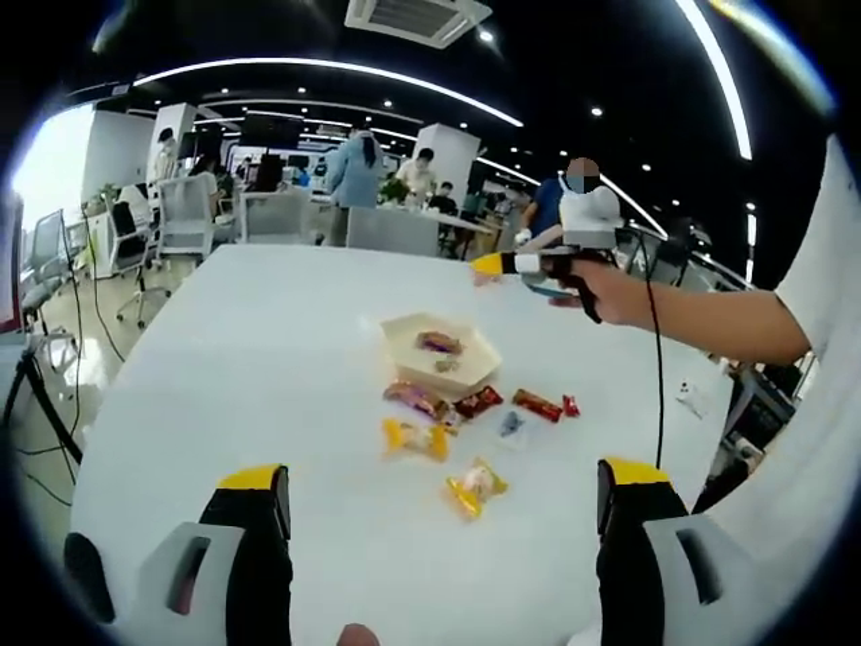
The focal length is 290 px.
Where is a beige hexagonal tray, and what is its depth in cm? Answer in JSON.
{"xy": [398, 330], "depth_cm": 51.1}
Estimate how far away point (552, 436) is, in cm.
38.1
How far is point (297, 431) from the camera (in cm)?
28.6
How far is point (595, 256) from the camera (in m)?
0.293
